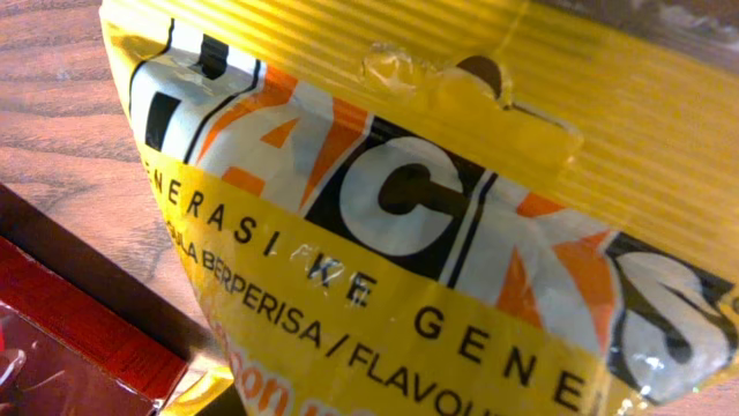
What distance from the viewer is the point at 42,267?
0.126 metres

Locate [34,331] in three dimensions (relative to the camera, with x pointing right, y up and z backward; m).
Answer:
(-0.100, -0.037, -0.111)

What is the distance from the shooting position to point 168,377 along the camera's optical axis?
12.7cm

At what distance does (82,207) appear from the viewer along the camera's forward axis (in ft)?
0.370

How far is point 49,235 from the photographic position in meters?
0.121

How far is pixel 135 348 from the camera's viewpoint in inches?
4.96

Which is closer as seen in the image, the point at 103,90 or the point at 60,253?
the point at 103,90

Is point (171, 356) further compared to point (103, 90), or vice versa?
point (171, 356)

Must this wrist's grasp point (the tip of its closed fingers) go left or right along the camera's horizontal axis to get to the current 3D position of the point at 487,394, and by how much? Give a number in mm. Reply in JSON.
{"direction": "right", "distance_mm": 17}

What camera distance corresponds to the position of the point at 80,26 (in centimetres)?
8.7

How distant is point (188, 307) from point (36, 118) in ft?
0.226

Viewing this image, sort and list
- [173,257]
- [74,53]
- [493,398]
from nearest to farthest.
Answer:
[493,398]
[74,53]
[173,257]

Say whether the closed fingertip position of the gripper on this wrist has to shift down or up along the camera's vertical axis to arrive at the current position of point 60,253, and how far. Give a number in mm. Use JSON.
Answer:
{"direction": "up", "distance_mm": 19}

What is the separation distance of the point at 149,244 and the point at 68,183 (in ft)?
0.095

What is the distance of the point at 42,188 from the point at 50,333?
0.044 metres

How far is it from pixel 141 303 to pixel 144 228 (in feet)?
0.105

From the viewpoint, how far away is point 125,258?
0.119m

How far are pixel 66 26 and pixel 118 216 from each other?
5.2 centimetres

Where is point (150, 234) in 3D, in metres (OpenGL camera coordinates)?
(-0.065, -0.008, -0.112)

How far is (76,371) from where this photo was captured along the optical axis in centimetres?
11.4

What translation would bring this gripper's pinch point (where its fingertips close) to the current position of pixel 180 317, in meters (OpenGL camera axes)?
(-0.062, -0.002, -0.031)

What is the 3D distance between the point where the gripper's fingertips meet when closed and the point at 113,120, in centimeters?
8.7

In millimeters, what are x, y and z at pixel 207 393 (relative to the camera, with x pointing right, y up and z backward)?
(-56, -66, -131)

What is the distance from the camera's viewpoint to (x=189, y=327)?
0.414ft

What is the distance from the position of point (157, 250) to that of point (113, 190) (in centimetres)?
2.1

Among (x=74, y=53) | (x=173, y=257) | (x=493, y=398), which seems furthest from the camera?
(x=173, y=257)

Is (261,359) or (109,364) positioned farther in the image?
(109,364)
